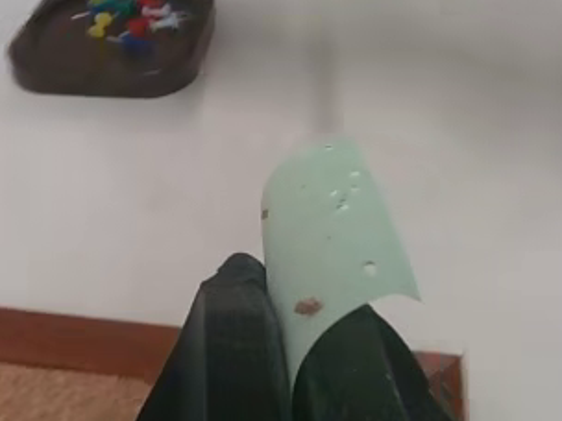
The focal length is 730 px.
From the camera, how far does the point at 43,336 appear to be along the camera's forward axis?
20.5cm

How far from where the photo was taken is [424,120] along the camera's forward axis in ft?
1.017

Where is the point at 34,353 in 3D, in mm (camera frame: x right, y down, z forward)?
(-71, 41, 201)

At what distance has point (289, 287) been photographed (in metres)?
0.082

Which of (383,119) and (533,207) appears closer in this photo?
(533,207)

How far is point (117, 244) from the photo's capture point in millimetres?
250

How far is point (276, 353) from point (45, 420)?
0.138 meters

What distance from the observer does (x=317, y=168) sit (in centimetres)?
10.6

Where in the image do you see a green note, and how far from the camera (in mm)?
(335, 233), 87 mm

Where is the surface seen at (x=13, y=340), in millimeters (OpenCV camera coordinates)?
(-78, 38, 204)

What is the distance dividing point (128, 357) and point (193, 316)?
135 millimetres

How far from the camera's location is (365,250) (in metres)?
0.083

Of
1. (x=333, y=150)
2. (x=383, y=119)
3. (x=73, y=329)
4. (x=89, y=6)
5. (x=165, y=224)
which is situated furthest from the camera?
(x=89, y=6)

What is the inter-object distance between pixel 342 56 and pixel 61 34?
0.136m

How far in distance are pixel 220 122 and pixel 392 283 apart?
0.238m

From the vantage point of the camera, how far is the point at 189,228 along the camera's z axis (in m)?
0.258

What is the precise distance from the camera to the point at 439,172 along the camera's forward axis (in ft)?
0.931

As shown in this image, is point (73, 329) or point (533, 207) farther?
point (533, 207)
